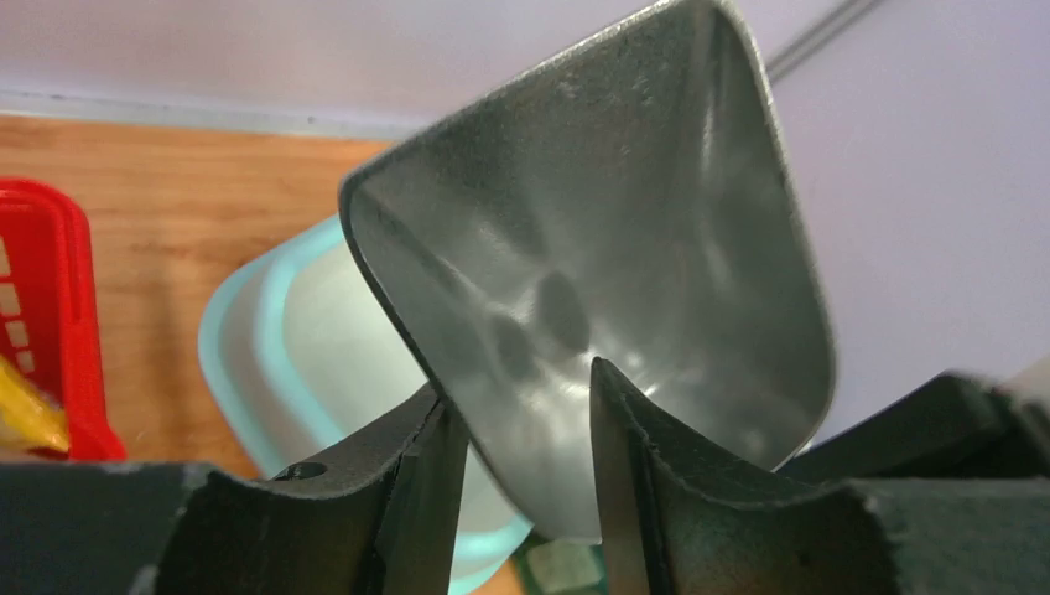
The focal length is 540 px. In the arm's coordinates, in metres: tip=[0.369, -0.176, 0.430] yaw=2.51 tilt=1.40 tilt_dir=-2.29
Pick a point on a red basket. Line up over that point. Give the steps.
Red basket: at (45, 319)
Going straight down, the gripper lands at: (529, 365)
Gap right in the image: about -0.183 m
Gap up in the image: about 0.081 m
Image right, in the arm's axes = (cos(yaw), sin(yaw)) = (cos(2.51), sin(2.51)) = (-0.807, 0.590)
Image up, in the arm's axes = (-sin(yaw), cos(yaw)) = (-0.590, -0.807)
Move = gap right * image right + gap up * image up = -0.183 * (-0.807, 0.590) + 0.081 * (-0.590, -0.807) = (0.100, -0.173) m
New position = tip + move = (0.369, -0.176) + (0.100, -0.173) = (0.469, -0.349) m
Distance to move = sqrt(0.100^2 + (-0.173)^2) = 0.200 m
Lined up before the move (within 0.02 m)? 0.200 >= 0.02, so no
